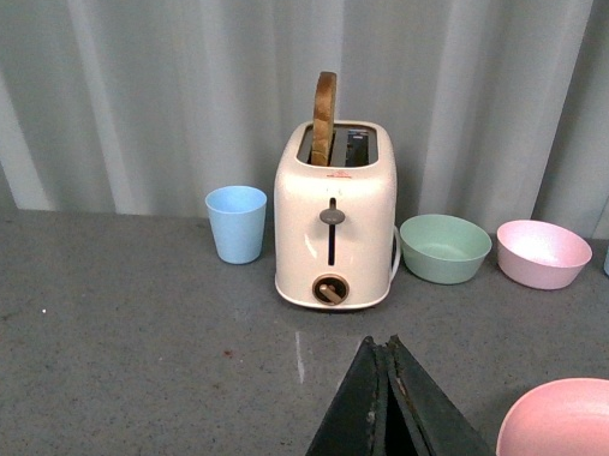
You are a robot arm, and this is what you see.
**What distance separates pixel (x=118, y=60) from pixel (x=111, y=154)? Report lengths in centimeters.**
~13 cm

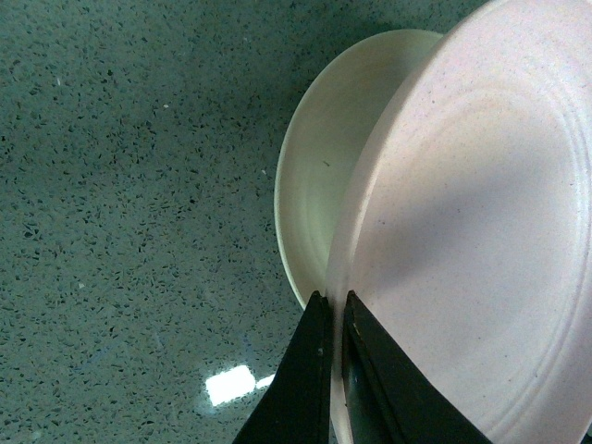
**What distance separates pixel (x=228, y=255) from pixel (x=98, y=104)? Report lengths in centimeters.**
~10 cm

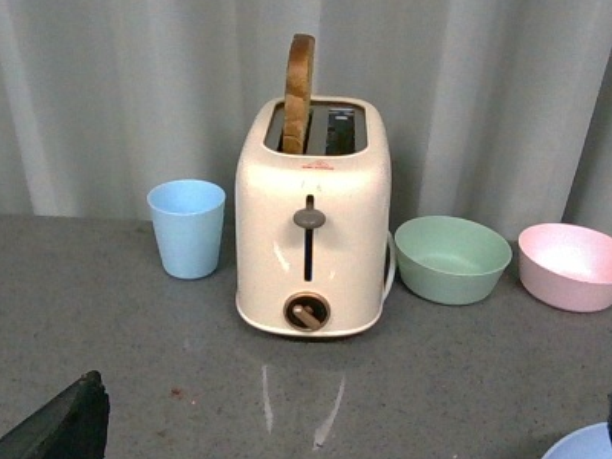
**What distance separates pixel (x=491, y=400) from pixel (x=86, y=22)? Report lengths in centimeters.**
~55 cm

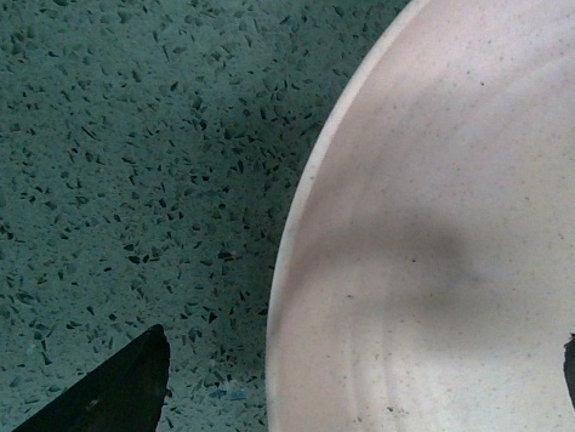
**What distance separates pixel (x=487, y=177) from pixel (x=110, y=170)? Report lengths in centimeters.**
~10 cm

